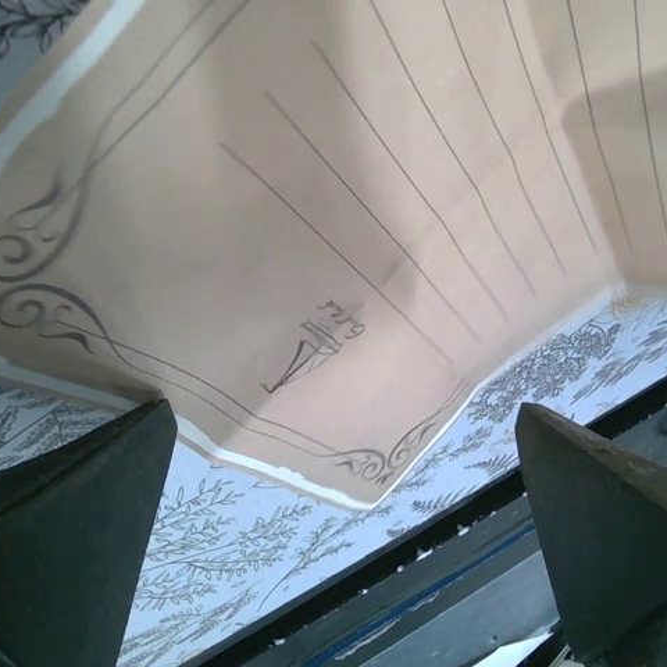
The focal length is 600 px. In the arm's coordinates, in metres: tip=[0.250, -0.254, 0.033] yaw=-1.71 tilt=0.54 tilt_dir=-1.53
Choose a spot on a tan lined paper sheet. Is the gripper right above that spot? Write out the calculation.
Tan lined paper sheet: at (291, 200)
Going straight down, the gripper lands at: (298, 357)
Offset right in the image ≈ 0.000 m
Offset up in the image ≈ 0.049 m
Image right, in the arm's axes = (cos(yaw), sin(yaw)) = (cos(-1.71), sin(-1.71)) = (-0.139, -0.990)
Image up, in the arm's axes = (-sin(yaw), cos(yaw)) = (0.990, -0.139)
Move = offset right · image right + offset up · image up = 0.000 · (-0.139, -0.990) + 0.049 · (0.990, -0.139) = (0.049, -0.007) m
Target = tip + move = (0.250, -0.254) + (0.049, -0.007) = (0.299, -0.261) m
Distance to move = √(0.049² + (-0.007)²) = 0.049 m
Lined up (within 0.02 m)? 0.049 ≥ 0.02, so no
